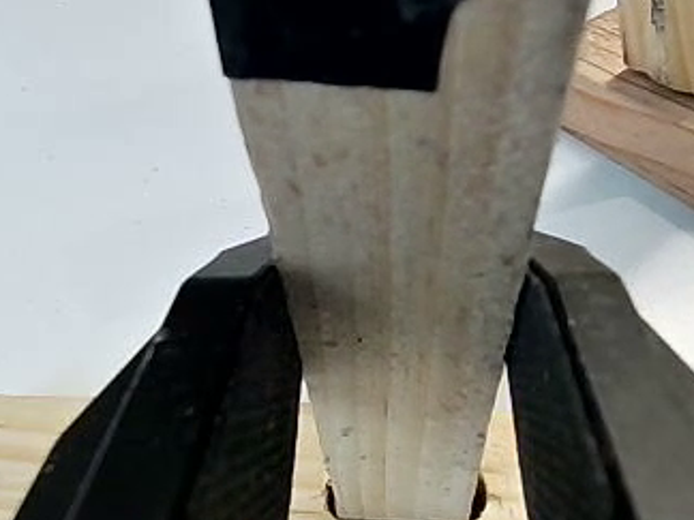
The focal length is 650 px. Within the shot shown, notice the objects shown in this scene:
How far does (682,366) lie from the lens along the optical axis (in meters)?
0.061

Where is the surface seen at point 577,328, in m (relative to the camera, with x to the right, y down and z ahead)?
(0.023, 0.007, 0.066)

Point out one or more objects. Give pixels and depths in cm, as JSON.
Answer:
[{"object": "short stub", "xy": [395, 185], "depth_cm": 6.1}]

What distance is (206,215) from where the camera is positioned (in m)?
0.209

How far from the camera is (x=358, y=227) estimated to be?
0.066 metres

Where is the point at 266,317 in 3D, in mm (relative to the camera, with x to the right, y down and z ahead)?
(-9, 6, 75)

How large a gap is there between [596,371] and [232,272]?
0.041 metres

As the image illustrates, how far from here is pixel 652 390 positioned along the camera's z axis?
0.059 m

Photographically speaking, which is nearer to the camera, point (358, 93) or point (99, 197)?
point (358, 93)

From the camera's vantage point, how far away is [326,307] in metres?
0.077

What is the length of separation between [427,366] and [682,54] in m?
0.148

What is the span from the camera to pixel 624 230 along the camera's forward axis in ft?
0.615

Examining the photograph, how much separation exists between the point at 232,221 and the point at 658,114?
13.4 cm

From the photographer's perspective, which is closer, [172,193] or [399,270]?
[399,270]

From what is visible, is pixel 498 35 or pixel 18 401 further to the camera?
pixel 18 401

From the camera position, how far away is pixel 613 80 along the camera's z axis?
19.9cm

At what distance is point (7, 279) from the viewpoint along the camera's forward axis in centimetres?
19.8
